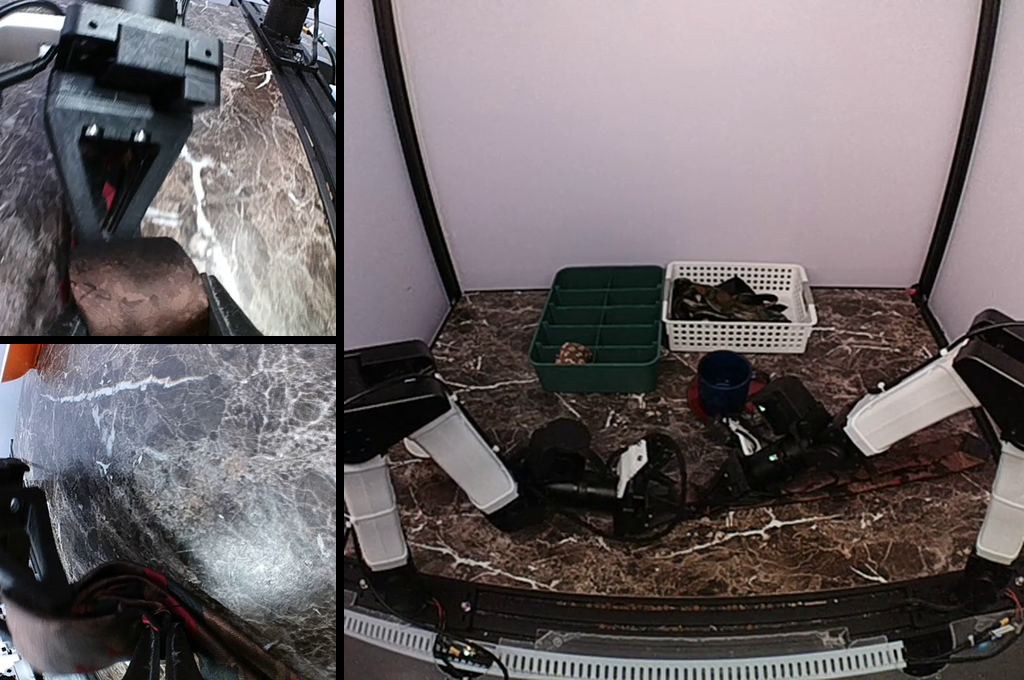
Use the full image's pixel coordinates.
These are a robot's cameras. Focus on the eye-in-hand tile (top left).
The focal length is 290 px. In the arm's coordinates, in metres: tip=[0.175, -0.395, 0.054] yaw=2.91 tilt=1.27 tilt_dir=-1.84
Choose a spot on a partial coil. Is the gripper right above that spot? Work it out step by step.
Partial coil: pixel (138, 288)
Spot straight below the gripper: (150, 290)
Offset right in the image: about -0.005 m
Offset up in the image: about -0.004 m
Image right, in the arm's axes = (cos(yaw), sin(yaw)) = (cos(2.91), sin(2.91)) = (-0.973, 0.230)
Image up, in the arm's axes = (-sin(yaw), cos(yaw)) = (-0.230, -0.973)
Move = offset right * image right + offset up * image up = -0.005 * (-0.973, 0.230) + (-0.004) * (-0.230, -0.973) = (0.006, 0.003) m
Target = tip + move = (0.175, -0.395) + (0.006, 0.003) = (0.181, -0.392) m
Distance to move = sqrt(0.006^2 + 0.003^2) = 0.007 m
Lined up (within 0.02 m)? 0.007 < 0.02, so yes
